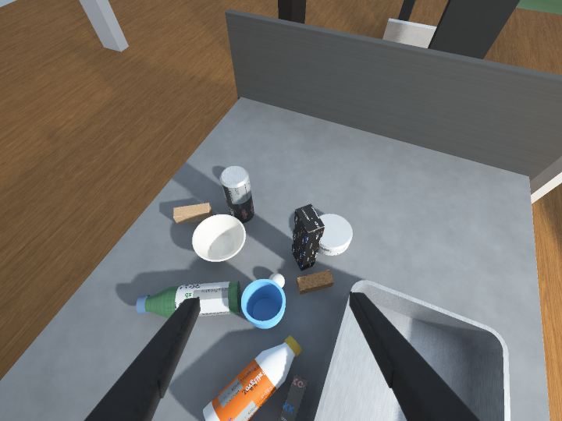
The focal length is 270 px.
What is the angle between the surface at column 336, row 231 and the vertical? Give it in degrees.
90
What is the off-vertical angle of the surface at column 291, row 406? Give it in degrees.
90
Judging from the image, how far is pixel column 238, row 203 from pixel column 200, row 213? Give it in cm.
10.3
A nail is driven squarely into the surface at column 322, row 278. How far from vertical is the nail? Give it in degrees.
0
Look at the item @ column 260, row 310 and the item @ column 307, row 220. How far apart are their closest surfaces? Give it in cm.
6.7
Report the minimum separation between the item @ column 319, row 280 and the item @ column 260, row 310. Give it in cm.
3.7
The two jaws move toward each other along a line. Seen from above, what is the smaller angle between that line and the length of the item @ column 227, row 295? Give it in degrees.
3
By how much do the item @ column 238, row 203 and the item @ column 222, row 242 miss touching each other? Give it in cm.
0.8
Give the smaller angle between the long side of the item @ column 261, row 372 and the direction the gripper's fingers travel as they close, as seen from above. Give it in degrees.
40
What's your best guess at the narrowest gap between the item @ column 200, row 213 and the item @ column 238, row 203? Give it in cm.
4.1
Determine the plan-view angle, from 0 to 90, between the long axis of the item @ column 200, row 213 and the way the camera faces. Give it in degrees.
80
